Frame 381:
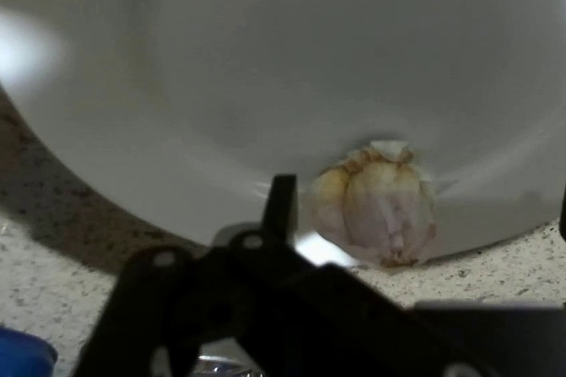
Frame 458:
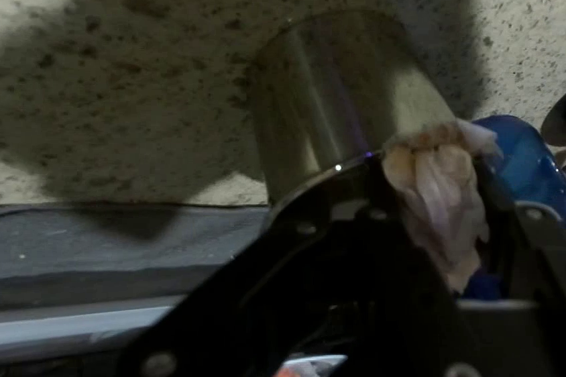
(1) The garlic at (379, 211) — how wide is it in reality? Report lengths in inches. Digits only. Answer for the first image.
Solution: 1.8
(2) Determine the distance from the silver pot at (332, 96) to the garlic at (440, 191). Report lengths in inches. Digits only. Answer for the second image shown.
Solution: 2.3
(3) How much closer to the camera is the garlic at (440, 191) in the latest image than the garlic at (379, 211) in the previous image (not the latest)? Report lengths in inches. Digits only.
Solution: 1.3
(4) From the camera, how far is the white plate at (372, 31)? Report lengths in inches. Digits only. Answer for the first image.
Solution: 6.0
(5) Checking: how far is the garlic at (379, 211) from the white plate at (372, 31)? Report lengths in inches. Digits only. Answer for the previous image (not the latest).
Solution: 2.6
